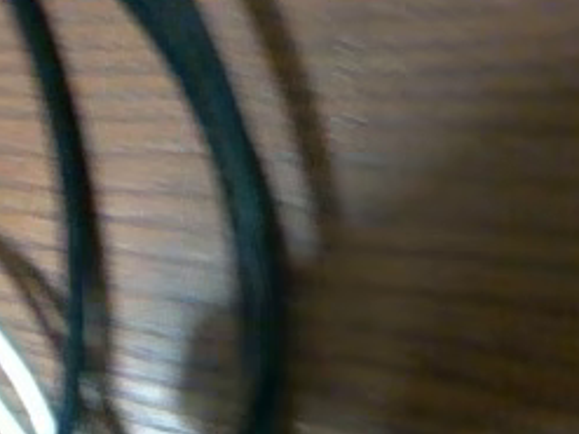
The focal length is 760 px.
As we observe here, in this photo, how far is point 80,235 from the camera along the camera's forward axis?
121 millimetres

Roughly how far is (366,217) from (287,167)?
0.013 metres

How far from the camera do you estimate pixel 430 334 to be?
0.103 metres

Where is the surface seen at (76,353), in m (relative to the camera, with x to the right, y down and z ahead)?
(-0.035, 0.022, 0.121)

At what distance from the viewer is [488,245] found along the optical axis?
10.1 centimetres

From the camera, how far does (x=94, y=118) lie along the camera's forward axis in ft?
0.393

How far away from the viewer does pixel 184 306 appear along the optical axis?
0.115 meters

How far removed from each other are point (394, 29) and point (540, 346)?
4.4 centimetres

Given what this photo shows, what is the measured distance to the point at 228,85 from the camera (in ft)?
0.368

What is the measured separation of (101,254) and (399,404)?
0.051m

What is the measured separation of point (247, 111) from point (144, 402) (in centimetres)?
4.8

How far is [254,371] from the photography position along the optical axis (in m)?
0.111

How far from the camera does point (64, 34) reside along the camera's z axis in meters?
0.121

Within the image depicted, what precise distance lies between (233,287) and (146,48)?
0.127 feet

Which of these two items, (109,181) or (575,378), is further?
(109,181)

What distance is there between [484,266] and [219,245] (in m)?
0.037

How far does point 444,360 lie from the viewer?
0.337 feet

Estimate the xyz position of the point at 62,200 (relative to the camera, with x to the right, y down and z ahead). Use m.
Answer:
(-0.037, -0.003, 0.122)

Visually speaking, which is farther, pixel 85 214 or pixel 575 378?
pixel 85 214

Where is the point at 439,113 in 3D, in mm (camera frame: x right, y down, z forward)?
(19, -13, 103)
